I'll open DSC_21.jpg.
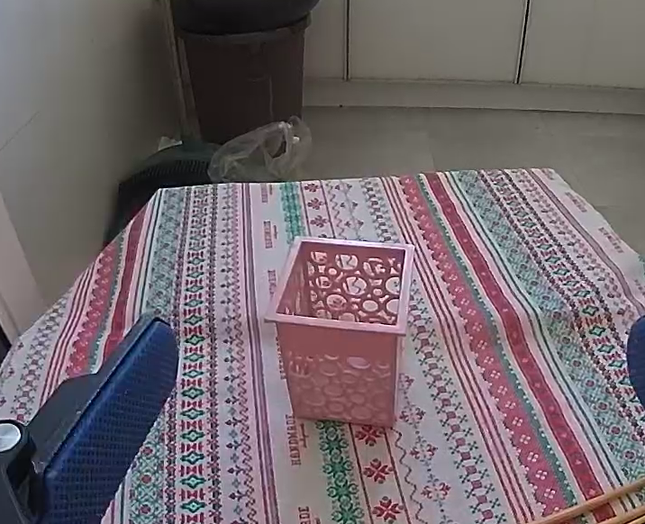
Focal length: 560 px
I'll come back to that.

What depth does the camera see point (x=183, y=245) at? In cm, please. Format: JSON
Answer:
{"answer_cm": 51.8}
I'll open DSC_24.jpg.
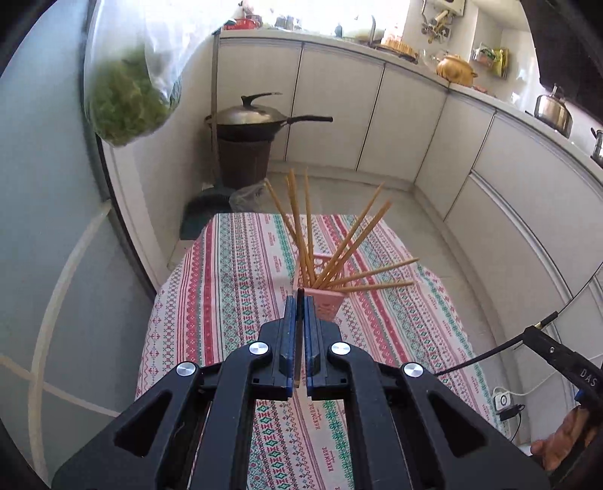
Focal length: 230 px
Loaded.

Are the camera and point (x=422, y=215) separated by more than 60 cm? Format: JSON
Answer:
{"answer": true}
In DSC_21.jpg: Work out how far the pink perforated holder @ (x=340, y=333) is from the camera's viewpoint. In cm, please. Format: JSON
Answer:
{"answer_cm": 30.5}
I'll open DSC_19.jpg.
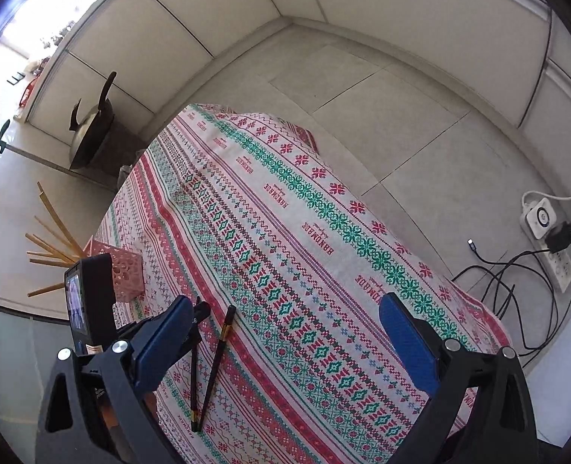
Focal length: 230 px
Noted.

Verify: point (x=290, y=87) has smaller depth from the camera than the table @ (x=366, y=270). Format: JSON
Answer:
{"answer": false}
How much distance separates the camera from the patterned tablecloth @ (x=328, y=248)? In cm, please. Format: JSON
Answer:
{"answer_cm": 20.6}
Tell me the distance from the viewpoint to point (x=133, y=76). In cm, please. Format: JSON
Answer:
{"answer_cm": 70.8}
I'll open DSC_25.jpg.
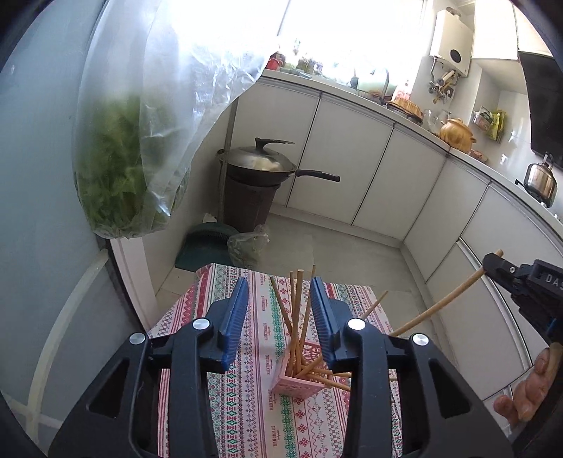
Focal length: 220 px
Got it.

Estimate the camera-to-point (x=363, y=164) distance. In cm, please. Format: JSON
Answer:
{"answer_cm": 104.8}
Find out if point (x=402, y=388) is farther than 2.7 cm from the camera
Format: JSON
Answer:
{"answer": true}
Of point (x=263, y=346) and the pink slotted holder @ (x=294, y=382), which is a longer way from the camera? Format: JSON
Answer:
{"answer": "point (x=263, y=346)"}
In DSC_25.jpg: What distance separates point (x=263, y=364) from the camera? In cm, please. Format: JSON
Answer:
{"answer_cm": 34.8}
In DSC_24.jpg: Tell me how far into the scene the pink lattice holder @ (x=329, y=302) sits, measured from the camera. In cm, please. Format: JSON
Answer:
{"answer_cm": 32.0}
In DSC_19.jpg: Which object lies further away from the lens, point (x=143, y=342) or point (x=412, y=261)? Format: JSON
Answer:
{"answer": "point (x=412, y=261)"}
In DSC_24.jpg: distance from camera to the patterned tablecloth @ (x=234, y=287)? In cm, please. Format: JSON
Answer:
{"answer_cm": 41.0}
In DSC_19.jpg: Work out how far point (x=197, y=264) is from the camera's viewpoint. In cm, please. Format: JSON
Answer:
{"answer_cm": 27.5}
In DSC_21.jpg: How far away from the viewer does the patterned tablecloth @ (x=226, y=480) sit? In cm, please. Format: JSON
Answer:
{"answer_cm": 33.6}
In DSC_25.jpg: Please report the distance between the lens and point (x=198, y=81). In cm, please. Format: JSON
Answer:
{"answer_cm": 10.6}
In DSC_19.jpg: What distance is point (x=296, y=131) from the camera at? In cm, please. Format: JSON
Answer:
{"answer_cm": 34.5}
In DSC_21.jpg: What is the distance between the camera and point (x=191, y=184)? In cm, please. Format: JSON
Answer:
{"answer_cm": 96.5}
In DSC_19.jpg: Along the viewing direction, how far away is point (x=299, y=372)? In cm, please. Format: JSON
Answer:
{"answer_cm": 18.8}
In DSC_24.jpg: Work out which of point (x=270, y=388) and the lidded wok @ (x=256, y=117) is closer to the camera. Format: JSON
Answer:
{"answer": "point (x=270, y=388)"}
